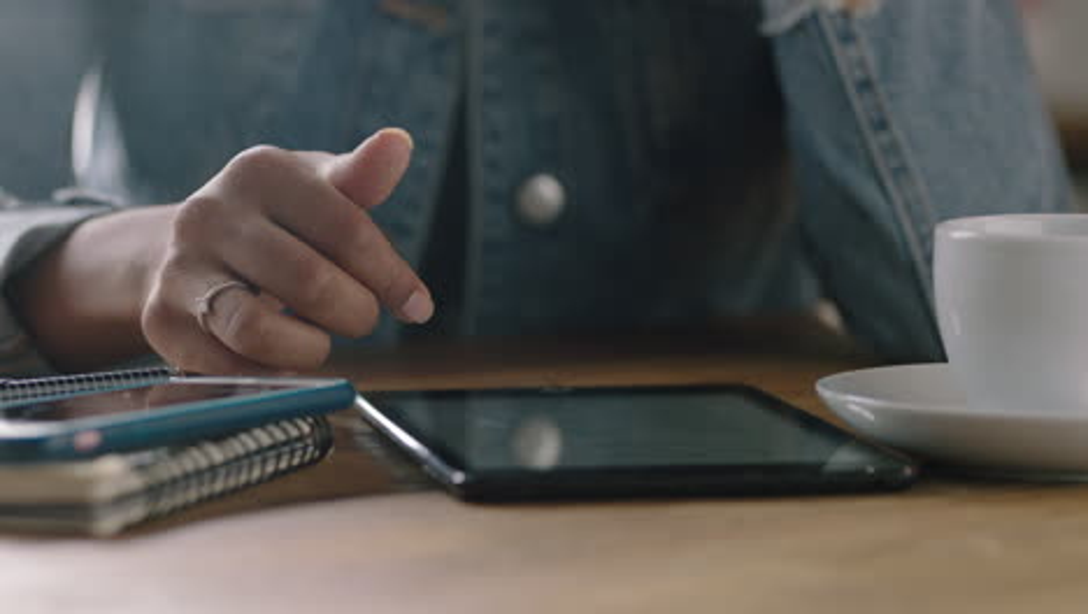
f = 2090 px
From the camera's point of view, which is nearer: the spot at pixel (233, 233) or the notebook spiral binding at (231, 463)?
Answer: the notebook spiral binding at (231, 463)
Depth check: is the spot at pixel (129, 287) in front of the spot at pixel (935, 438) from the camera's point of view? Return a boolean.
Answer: false
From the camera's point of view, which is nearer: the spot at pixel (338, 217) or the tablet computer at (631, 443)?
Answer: the tablet computer at (631, 443)
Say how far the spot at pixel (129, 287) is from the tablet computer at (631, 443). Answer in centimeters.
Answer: 39.6 cm
